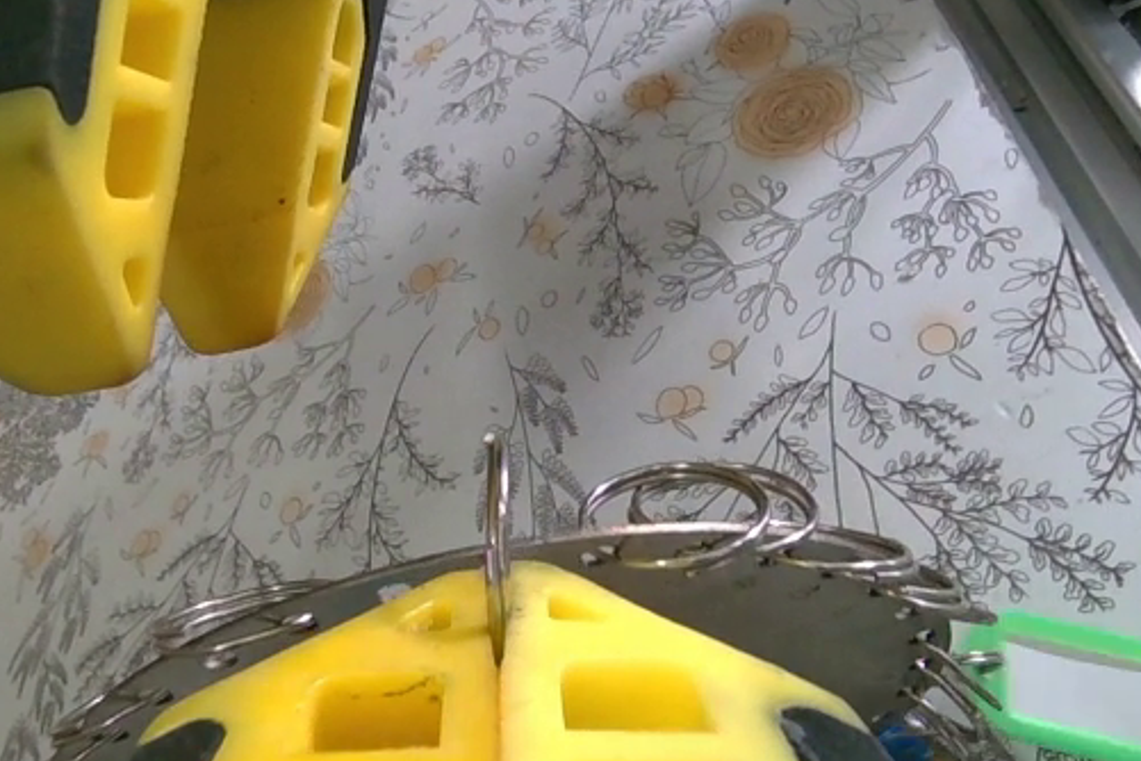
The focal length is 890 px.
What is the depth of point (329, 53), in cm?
13.9
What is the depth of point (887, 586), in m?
0.12
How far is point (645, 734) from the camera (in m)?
0.06
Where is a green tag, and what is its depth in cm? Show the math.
Position in the image: (1094, 693)
Endpoints: (1074, 753), (1104, 632)
Apparent size = sqrt((1104 - 1074)**2 + (753 - 632)**2) = 125 px
Actual size ~ 2.2 cm
Distance from the camera = focal length * actual size / apparent size = 890 * 2.2 / 125 = 15.7 cm
